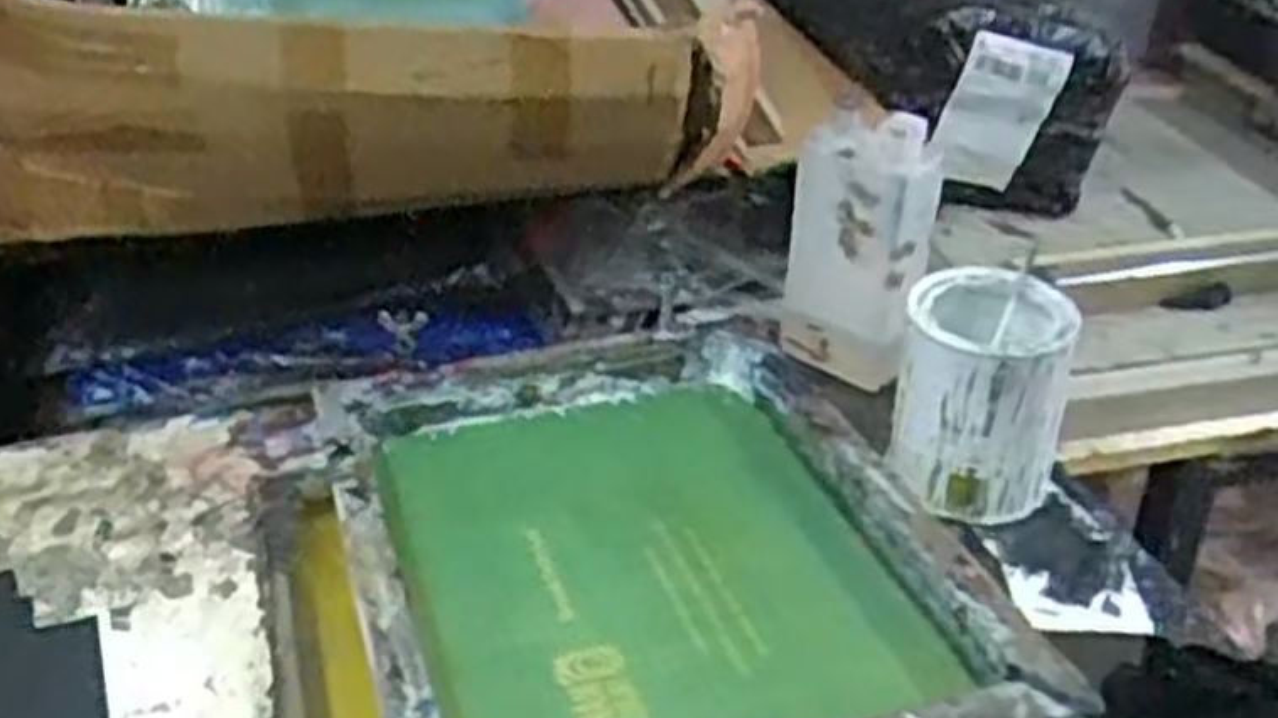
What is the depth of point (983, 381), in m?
0.862
